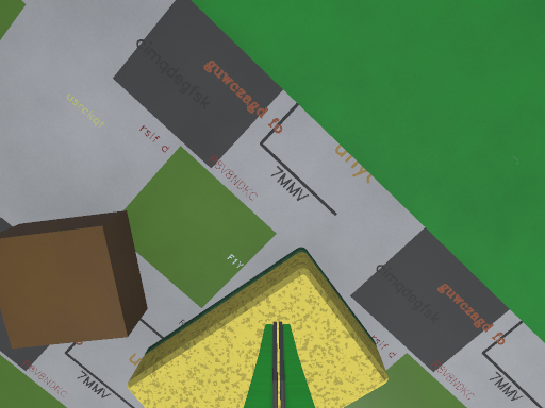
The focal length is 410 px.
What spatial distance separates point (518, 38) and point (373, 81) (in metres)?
0.06

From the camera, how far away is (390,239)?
193mm

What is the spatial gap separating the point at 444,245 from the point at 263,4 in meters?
0.14

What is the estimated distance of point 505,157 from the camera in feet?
0.61

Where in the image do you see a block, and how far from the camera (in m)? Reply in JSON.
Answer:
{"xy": [67, 279], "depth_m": 0.175}

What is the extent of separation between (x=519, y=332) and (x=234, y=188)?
0.509 feet

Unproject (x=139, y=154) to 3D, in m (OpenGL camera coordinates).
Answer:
(-0.062, 0.023, -0.188)

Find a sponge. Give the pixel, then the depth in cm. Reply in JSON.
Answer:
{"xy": [226, 347], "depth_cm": 17.7}

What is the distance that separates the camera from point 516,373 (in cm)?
20.7

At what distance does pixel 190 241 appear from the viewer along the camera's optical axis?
19.7 centimetres

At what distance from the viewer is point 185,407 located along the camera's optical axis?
18.4 cm

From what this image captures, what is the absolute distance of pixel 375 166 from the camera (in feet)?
0.61

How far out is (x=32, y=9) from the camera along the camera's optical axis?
0.575ft

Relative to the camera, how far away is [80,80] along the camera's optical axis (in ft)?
0.60

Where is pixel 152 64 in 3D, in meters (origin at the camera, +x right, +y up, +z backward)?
(-0.053, 0.062, -0.179)

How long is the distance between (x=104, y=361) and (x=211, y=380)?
0.07 meters
